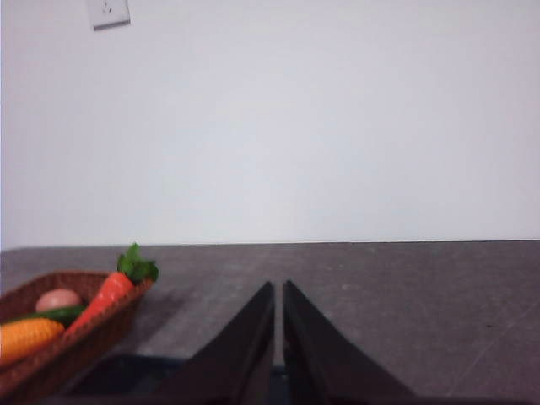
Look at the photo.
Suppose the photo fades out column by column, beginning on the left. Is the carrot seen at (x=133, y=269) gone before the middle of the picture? yes
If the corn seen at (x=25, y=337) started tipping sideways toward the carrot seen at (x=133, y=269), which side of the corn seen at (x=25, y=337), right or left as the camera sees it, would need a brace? right
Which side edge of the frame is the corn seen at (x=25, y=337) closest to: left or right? left
